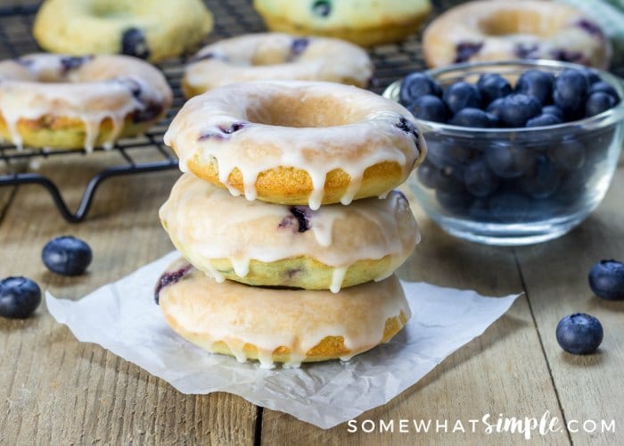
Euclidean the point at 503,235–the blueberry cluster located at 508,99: 5.0 centimeters
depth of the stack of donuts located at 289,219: 41.4 centimeters
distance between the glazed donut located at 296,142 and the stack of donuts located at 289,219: 2.5 centimeters
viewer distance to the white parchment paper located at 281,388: 41.6 centimeters
